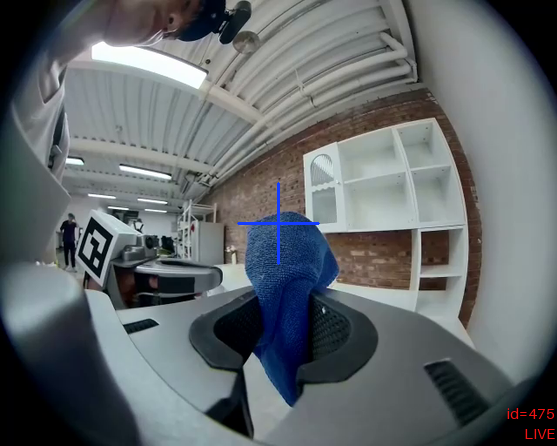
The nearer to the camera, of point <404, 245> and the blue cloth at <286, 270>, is the blue cloth at <286, 270>.
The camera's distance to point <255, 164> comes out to 206 cm.
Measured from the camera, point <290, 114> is 121 cm away.
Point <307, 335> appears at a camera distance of 8 cm.
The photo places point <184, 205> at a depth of 311 cm.
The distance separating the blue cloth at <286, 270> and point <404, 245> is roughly 110 cm.
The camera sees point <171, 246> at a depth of 433 cm.
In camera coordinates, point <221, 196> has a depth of 289 cm.
